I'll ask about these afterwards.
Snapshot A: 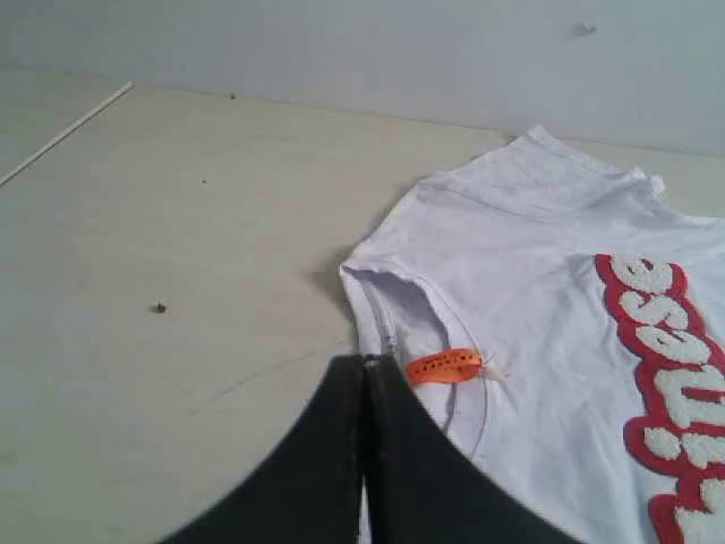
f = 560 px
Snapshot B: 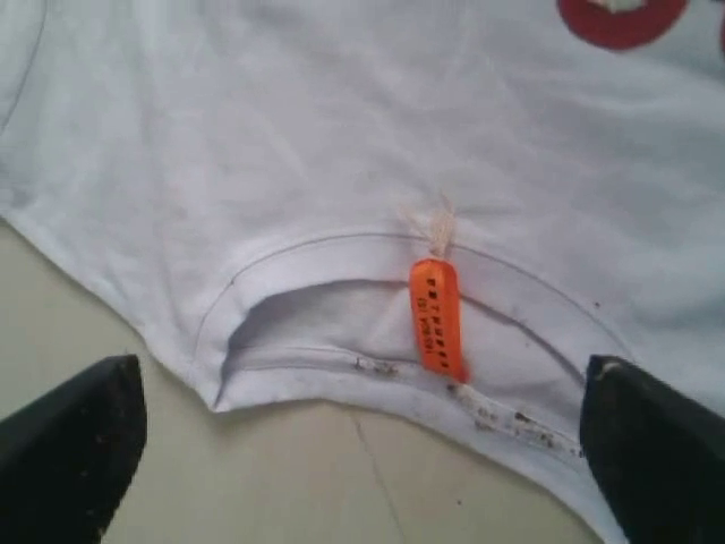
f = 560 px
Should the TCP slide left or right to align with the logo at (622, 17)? Right.
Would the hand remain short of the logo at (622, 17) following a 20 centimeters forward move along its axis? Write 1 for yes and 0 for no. 0
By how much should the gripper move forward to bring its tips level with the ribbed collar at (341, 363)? About 10.4 centimeters.
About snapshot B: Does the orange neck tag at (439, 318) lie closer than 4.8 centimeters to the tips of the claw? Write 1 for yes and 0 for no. 0
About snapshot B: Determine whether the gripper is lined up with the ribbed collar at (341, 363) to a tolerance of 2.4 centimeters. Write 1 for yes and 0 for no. 0
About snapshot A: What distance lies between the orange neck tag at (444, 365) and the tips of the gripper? About 22.4 centimeters.
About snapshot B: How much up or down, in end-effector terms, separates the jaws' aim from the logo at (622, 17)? Up: 7.7 centimeters.
